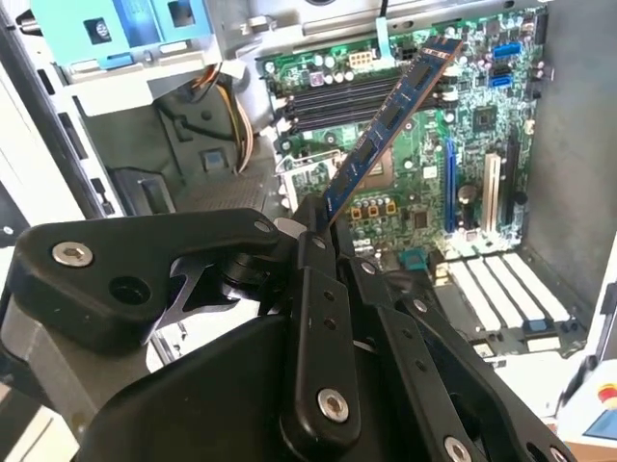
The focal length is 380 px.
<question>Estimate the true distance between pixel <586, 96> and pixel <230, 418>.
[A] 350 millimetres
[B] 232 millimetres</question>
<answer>A</answer>
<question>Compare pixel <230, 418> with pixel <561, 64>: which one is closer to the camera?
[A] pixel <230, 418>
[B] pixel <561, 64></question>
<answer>A</answer>
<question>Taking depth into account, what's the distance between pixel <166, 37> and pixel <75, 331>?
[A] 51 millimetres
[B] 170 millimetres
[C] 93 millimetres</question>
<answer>B</answer>
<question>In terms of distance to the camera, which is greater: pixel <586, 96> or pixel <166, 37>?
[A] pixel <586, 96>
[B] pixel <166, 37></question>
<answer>A</answer>
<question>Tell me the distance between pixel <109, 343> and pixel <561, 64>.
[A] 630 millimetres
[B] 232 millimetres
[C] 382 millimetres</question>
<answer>C</answer>
